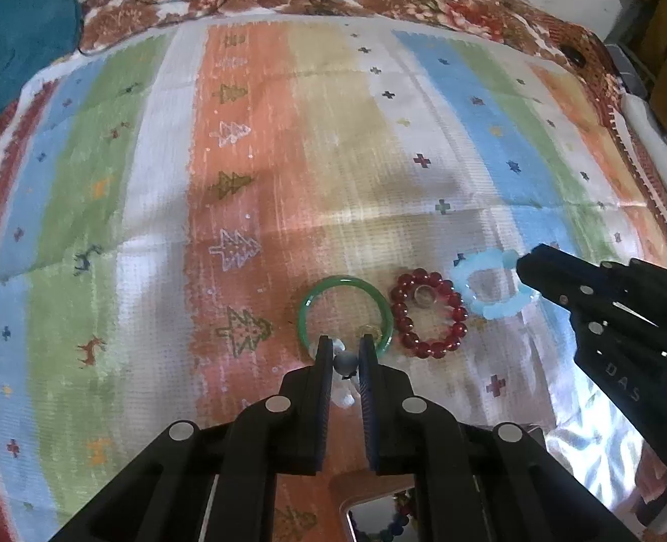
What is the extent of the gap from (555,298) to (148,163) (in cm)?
34.5

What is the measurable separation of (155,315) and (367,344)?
0.177 m

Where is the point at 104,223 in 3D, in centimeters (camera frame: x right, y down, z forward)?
(-21.3, -4.4, 22.9)

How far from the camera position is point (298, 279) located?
24.3cm

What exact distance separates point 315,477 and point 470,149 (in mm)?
366

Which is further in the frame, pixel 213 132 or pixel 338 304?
pixel 213 132

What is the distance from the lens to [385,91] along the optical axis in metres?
0.341

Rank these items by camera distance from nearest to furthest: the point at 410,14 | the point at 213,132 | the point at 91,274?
1. the point at 91,274
2. the point at 213,132
3. the point at 410,14

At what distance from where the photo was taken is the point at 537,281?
138 mm

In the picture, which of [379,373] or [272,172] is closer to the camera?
[379,373]

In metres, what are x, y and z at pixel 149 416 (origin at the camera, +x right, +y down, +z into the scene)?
(-0.136, 0.106, 0.180)

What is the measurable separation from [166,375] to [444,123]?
0.389 metres

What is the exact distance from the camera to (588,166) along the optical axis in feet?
1.249

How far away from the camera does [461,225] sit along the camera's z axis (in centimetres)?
27.8

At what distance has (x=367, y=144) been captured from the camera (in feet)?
0.984

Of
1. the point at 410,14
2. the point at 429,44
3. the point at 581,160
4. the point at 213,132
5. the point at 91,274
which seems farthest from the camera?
the point at 410,14

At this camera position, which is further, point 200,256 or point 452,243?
point 452,243

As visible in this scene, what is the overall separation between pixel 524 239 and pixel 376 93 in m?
0.244

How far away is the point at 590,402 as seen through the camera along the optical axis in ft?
0.739

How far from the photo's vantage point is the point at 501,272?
0.876ft

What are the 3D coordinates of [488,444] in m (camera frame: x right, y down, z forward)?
(0.039, 0.045, 0.063)

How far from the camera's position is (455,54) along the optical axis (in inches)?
16.88

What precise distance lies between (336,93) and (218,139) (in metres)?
0.150
